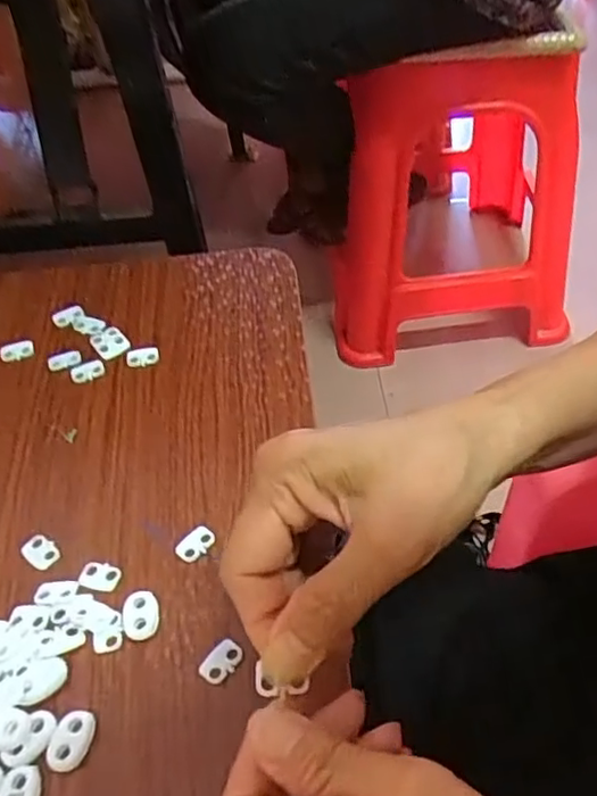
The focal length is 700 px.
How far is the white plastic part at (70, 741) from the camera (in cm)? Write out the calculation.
Edges: (85, 710), (57, 772)
Real size ≈ 2.8 cm
Apparent size = √((85 − 57)² + (772 − 710)²) = 68 px
Depth = focal length × real size / apparent size = 700 × 2.8 / 68 = 28.8 cm
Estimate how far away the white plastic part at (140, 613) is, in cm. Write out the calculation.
Edges: (140, 590), (140, 642)
Real size ≈ 2.4 cm
Apparent size = 642 − 590 = 52 px
Depth = focal length × real size / apparent size = 700 × 2.4 / 52 = 32.3 cm
